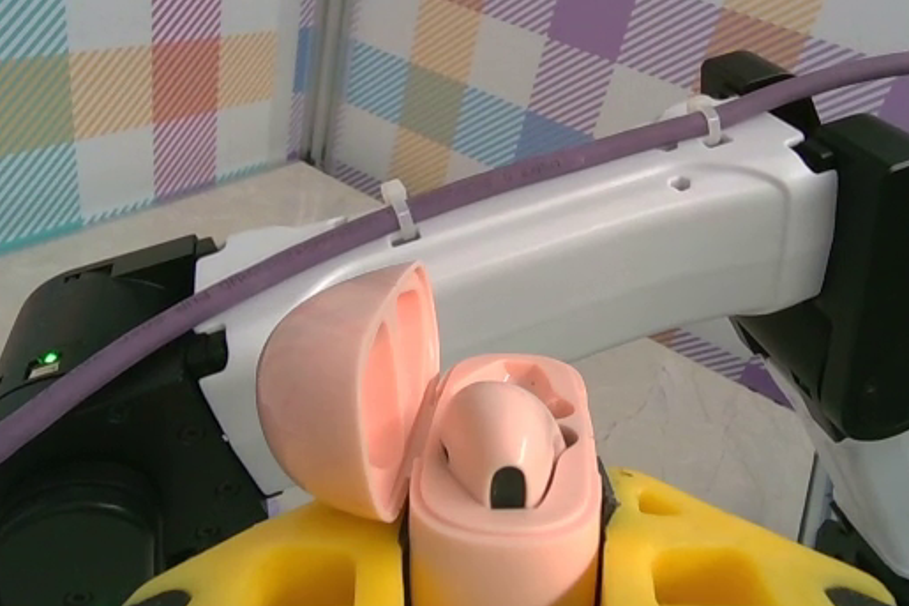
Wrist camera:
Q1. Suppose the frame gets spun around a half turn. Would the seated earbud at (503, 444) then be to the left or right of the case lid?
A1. left

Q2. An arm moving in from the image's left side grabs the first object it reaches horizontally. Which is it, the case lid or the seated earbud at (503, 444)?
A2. the case lid

